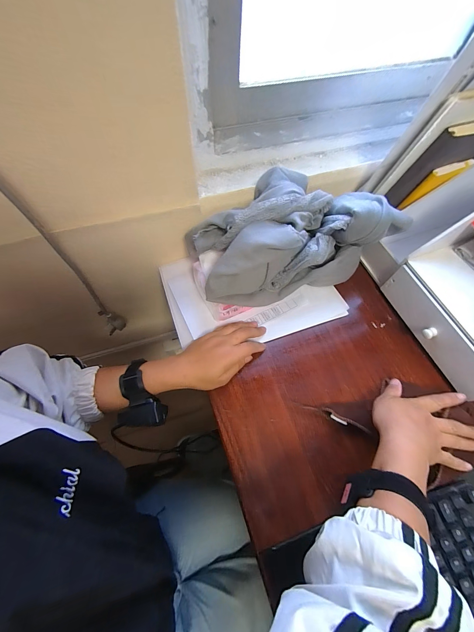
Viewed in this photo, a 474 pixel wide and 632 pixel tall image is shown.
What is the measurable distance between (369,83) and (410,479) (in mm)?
557

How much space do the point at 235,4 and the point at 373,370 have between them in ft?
1.664

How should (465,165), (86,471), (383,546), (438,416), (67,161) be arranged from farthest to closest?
1. (465,165)
2. (438,416)
3. (67,161)
4. (86,471)
5. (383,546)

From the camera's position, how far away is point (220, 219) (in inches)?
15.44

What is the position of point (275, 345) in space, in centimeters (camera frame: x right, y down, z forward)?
(6.5, 4.9, 43.4)

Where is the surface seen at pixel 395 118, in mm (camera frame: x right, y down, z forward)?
(290, -362, 468)

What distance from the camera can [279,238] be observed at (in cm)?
34.8

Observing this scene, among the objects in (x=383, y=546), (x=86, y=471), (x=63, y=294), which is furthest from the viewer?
(x=63, y=294)

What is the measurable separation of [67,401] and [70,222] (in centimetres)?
24.7

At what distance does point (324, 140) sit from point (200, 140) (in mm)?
231

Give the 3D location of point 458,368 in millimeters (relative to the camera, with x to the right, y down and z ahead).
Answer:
(334, 79, 385)

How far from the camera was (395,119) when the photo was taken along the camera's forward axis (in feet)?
1.545

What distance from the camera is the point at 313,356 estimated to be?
42.9 cm

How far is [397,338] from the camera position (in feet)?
1.473

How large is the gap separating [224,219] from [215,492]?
554mm

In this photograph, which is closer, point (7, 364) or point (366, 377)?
point (7, 364)

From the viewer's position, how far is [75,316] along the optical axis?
565mm

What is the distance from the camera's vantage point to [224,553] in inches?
20.98

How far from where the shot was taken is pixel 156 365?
389 mm

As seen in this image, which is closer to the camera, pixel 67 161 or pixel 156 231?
pixel 67 161

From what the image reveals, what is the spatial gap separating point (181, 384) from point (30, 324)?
1.237ft

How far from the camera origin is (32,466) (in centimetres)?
21.4

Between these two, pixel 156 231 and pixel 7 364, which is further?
pixel 156 231
